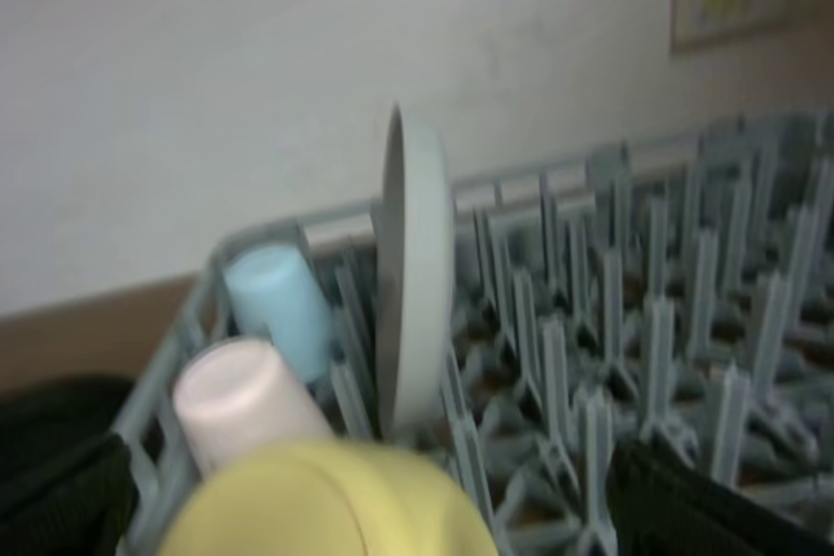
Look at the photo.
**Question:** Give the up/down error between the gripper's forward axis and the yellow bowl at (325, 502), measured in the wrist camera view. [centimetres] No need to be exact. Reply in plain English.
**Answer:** A correction of 5 centimeters down.

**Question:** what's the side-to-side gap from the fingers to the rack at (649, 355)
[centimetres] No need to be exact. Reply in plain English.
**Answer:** Roughly 15 centimeters right for the rack at (649, 355).

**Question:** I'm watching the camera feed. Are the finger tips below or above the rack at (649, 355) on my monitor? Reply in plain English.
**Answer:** The finger tips appear below the rack at (649, 355) in the image.

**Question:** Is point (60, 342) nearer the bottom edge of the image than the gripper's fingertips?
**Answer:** No.

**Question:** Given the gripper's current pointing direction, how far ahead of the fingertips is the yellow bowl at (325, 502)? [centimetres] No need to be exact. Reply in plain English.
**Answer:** About 3 centimeters along the axis.

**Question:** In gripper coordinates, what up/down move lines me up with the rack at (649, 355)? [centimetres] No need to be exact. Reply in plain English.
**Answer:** Shift 7 centimeters down.

